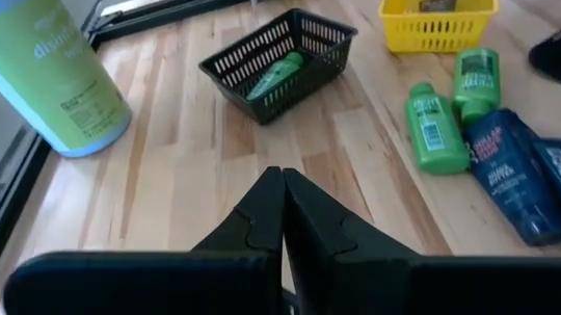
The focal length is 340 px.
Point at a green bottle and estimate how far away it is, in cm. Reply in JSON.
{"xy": [441, 150], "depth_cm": 27.0}
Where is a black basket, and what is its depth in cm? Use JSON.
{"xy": [299, 32], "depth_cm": 44.6}
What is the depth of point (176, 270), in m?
0.034
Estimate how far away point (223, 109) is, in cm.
41.6
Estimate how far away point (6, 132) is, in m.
2.267
